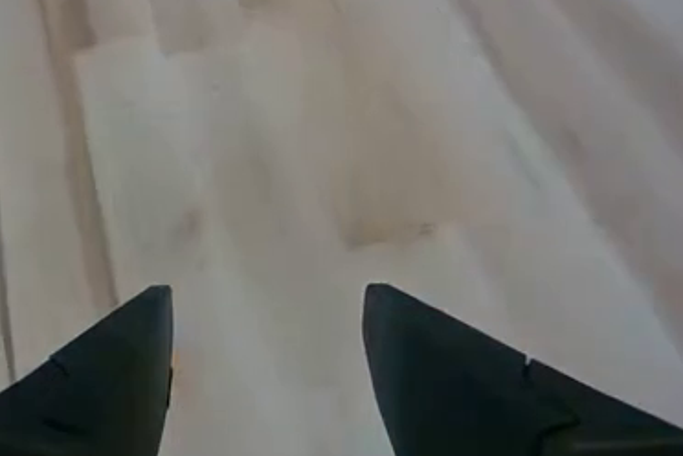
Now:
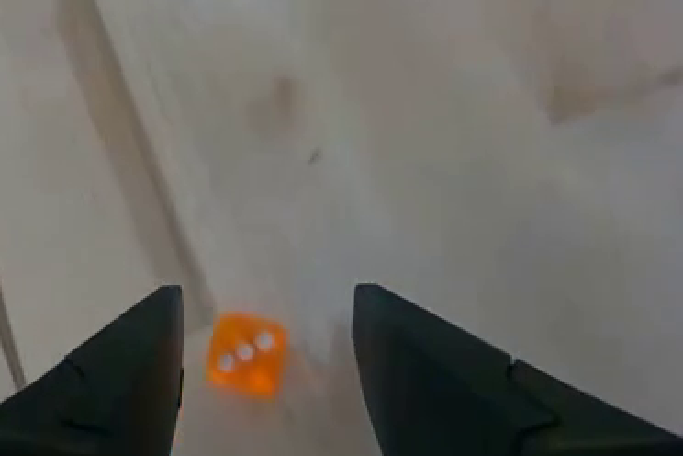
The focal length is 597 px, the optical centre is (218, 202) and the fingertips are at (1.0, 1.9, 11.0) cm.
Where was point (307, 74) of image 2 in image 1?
[207, 207]
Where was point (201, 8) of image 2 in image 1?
[152, 162]
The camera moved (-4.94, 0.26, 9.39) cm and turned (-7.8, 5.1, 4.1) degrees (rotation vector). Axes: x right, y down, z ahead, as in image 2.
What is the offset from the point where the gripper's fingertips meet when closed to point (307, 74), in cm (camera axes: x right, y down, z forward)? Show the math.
Same point in image 1: (207, 207)
Lens distortion: small
Corrected for the turn = (207, 207) rotated by (7.8, -5.1, -4.1) degrees = (151, 128)
Shift in x = 151 - 307 = -156 px
Pixels from centre = 151 - 218 = -67 px
Depth = (focal length * move right - pixels from centre * move ahead) / shift = (597 * (-4.94) - (-67) * 9.39) / (-156) = (-2949.18 - (-629.13)) / (-156) = -2320.05 / (-156) = 14.9 cm
Right of the camera = (x - centre x) * depth / focal length = (307 - 218) * 14.9 / 597 = 2.2 cm
Down from the camera = (y - centre y) * depth / focal length = (74 - 202) * 14.9 / 597 = -3.2 cm
Offset = (right, down, depth) - fingertips = (2.2, -3.2, 14.9) - (1.0, 1.9, 11.0) = (1.2, -5.1, 3.9) cm
Would closing now pinch that exact spot? no
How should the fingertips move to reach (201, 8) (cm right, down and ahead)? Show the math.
Same point in image 1: (152, 162)
Lens distortion: small
Corrected for the turn = (152, 162) rotated by (7.8, -5.1, -4.1) degrees = (90, 85)
Shift in x = 90 - 201 = -111 px
Pixels from centre = 90 - 218 = -128 px
Depth = (focal length * move right - pixels from centre * move ahead) / shift = (597 * (-4.94) - (-128) * 9.39) / (-111) = (-2949.18 - (-1201.92)) / (-111) = -1747.26 / (-111) = 15.7 cm
Right of the camera = (x - centre x) * depth / focal length = (201 - 218) * 15.7 / 597 = -0.4 cm
Down from the camera = (y - centre y) * depth / focal length = (8 - 202) * 15.7 / 597 = -5.1 cm
Offset = (right, down, depth) - fingertips = (-0.4, -5.1, 15.7) - (1.0, 1.9, 11.0) = (-1.4, -7.0, 4.7) cm
Would closing now pinch that exact spot? no
